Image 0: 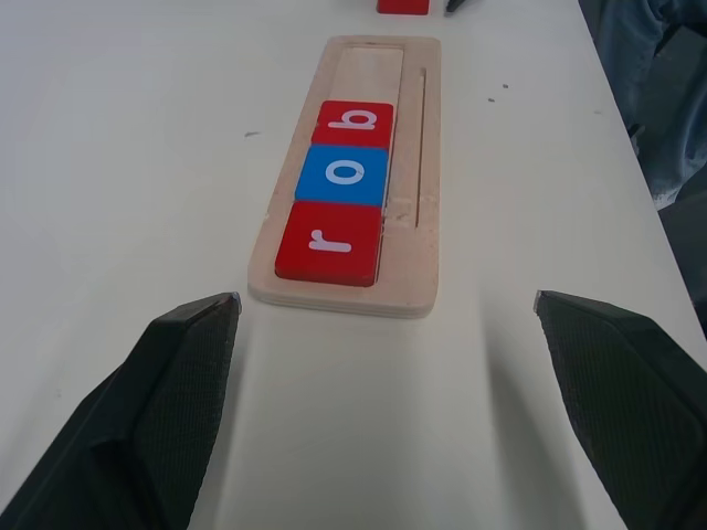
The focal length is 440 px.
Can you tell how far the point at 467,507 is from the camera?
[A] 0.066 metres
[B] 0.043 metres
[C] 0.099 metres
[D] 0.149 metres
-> C
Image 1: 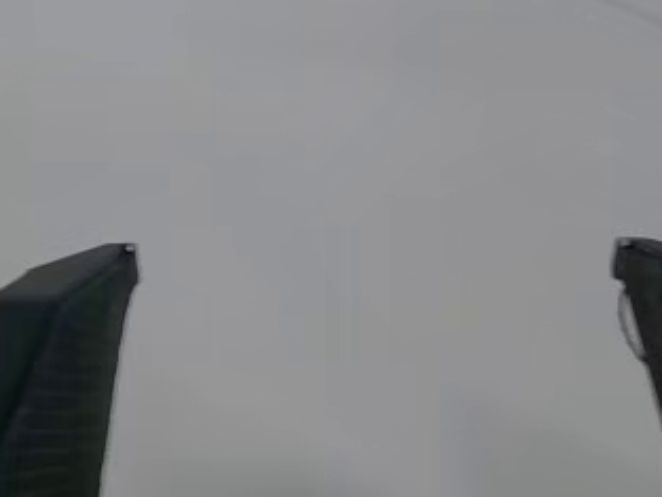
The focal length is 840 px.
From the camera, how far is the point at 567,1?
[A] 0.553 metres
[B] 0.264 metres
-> B
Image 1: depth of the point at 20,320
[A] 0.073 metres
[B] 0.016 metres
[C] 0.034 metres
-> A
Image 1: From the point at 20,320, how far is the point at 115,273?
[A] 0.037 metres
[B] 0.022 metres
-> B
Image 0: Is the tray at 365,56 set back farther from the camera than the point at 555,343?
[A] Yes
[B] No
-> A
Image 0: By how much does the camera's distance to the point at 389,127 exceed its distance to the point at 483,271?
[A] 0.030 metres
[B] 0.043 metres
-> A
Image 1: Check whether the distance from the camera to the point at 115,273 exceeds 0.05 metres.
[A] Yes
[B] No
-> A
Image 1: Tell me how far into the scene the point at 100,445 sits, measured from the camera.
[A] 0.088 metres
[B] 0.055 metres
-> A
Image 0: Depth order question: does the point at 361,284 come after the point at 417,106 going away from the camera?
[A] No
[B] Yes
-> A
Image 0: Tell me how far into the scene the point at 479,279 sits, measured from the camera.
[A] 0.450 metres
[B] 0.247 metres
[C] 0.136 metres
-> C
